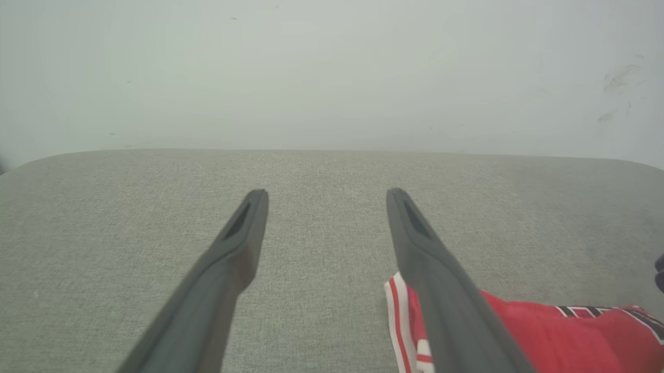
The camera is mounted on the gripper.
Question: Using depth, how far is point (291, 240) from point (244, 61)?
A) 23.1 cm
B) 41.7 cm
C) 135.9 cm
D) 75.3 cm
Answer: B

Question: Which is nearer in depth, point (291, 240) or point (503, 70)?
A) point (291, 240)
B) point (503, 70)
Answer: A

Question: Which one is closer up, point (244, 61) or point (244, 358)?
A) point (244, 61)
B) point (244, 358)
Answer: B

